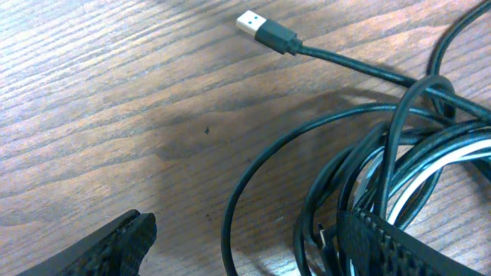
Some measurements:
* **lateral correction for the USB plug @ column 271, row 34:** Right
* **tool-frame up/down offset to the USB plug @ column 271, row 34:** Up: 6.2 cm
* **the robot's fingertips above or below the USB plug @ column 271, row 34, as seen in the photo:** Below
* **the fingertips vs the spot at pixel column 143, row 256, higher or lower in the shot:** Higher
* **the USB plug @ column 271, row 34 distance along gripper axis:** 8.7 cm
